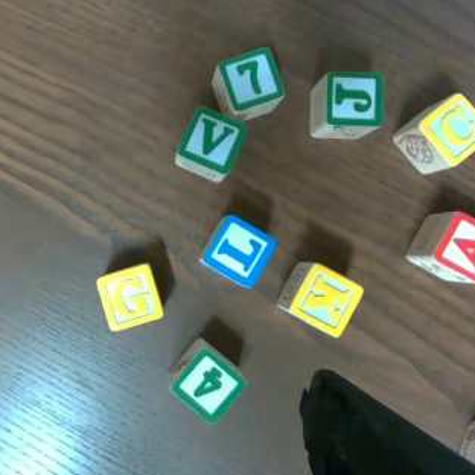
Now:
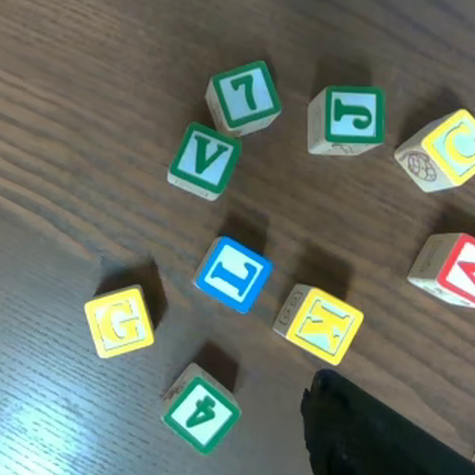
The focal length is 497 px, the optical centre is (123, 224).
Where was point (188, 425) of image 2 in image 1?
[195, 395]
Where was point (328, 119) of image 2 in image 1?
[329, 103]
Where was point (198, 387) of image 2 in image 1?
[206, 358]
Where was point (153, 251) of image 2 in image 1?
[161, 231]
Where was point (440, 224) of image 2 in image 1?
[437, 205]
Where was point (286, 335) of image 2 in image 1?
[290, 309]
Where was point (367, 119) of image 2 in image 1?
[367, 103]
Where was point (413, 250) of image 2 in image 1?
[411, 229]
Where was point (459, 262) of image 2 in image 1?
[454, 239]
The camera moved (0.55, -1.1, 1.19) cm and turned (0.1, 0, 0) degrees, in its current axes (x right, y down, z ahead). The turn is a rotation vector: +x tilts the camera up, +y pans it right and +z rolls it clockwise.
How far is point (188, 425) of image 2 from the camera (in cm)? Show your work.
Same point in image 1: (195, 395)
Lens distortion: small
Corrected for the turn = (195, 395) rotated by (-0.1, 0, 0) degrees = (195, 396)
Disparity in y = 396 - 425 = -29 px
Pixels from centre = 396 - 224 = 172 px
Depth = (focal length · move down - pixels from centre · move ahead) / disparity = (497 · (-1.1) - 172 · 1.19) / (-29) = (-546.7 - 204.68) / (-29) = -751.38 / (-29) = 25.9 cm
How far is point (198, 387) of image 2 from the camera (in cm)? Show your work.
Same point in image 1: (206, 358)
Lens distortion: small
Corrected for the turn = (206, 358) rotated by (-0.1, 0, 0) degrees = (206, 359)
Disparity in y = 359 - 387 = -28 px
Pixels from centre = 359 - 224 = 135 px
Depth = (focal length · move down - pixels from centre · move ahead) / disparity = (497 · (-1.1) - 135 · 1.19) / (-28) = (-546.7 - 160.65) / (-28) = -707.35 / (-28) = 25.3 cm
